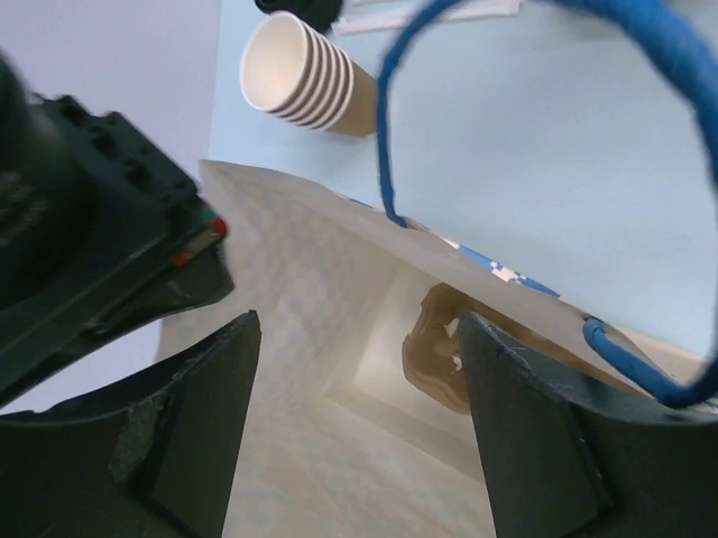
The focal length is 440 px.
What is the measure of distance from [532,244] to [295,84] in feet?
0.853

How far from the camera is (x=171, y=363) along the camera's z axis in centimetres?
10.0

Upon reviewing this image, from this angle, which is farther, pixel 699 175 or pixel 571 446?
pixel 699 175

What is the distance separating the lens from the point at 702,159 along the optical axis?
333mm

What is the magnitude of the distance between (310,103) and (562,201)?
0.814 ft

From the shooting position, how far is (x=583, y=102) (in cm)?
38.2

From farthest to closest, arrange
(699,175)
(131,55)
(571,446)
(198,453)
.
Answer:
1. (131,55)
2. (699,175)
3. (198,453)
4. (571,446)

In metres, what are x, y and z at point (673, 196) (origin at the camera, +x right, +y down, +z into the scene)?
(0.246, -0.060, 0.344)

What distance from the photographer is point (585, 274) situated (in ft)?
1.256

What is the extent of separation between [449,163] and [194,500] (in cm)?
42.0

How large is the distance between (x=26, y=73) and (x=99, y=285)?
1.923 ft

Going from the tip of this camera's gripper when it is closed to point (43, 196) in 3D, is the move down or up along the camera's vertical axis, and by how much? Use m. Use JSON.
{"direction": "up", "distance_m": 0.035}

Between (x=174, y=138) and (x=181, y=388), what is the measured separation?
0.684 meters

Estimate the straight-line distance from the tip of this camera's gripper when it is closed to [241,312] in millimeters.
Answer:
123

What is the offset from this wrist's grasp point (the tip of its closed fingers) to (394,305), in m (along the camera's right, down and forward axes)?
(0.035, 0.017, 0.317)

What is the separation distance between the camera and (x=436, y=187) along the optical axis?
18.45 inches

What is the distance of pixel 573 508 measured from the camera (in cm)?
7.3

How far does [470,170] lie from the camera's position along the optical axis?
1.462ft

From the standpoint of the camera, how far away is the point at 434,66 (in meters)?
0.469

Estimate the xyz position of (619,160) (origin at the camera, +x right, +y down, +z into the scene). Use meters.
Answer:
(0.216, -0.094, 0.366)

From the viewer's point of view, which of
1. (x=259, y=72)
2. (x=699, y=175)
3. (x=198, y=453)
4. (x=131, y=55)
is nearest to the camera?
(x=198, y=453)

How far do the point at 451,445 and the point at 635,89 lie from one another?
0.347 m

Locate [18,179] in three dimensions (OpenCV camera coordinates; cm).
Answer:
(-7.5, -2.0, 9.5)

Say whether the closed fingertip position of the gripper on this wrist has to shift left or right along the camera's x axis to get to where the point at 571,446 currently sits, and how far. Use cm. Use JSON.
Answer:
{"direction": "right", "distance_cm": 3.6}

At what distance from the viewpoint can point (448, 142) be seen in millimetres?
460

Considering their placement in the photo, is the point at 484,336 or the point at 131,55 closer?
the point at 484,336

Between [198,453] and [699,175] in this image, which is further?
[699,175]
